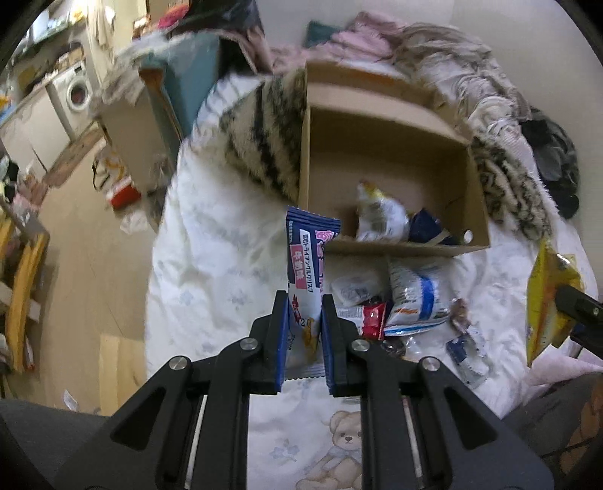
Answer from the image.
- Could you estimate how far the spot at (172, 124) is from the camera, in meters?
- approximately 0.407 meters
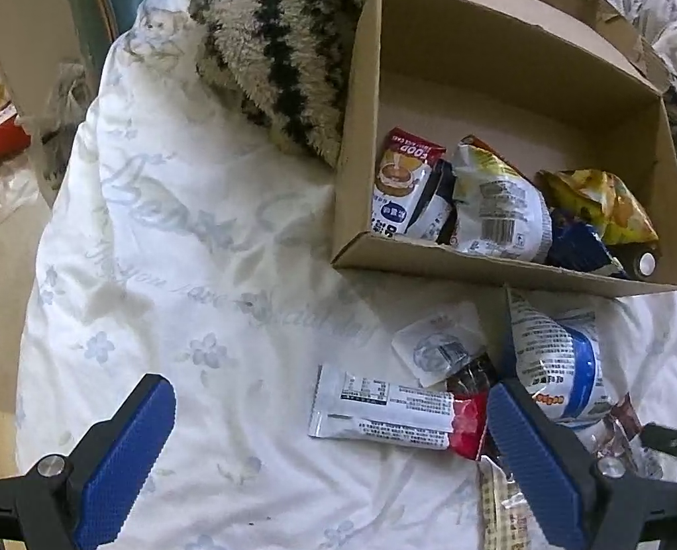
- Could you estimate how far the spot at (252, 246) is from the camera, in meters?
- approximately 0.274 meters
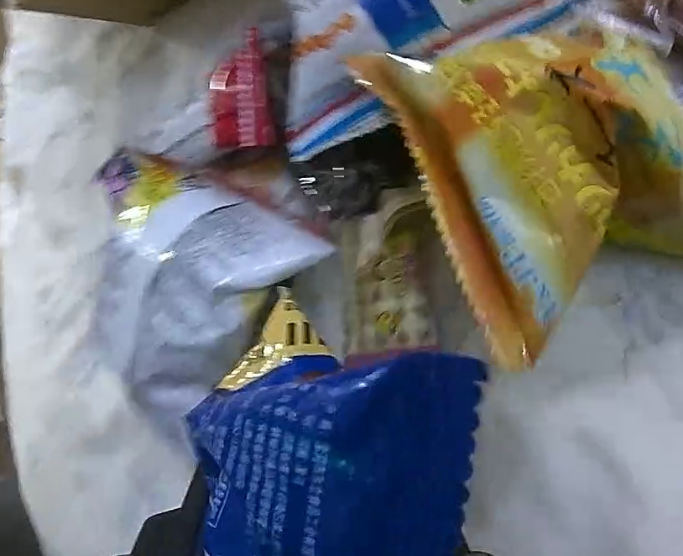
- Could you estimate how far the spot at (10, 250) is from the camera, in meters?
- approximately 0.327 meters
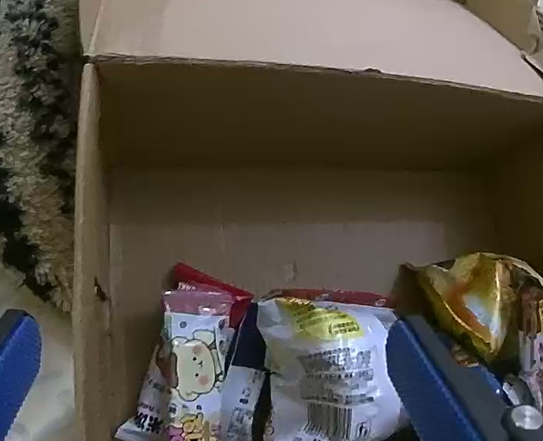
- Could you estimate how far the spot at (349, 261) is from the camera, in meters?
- approximately 0.288 meters
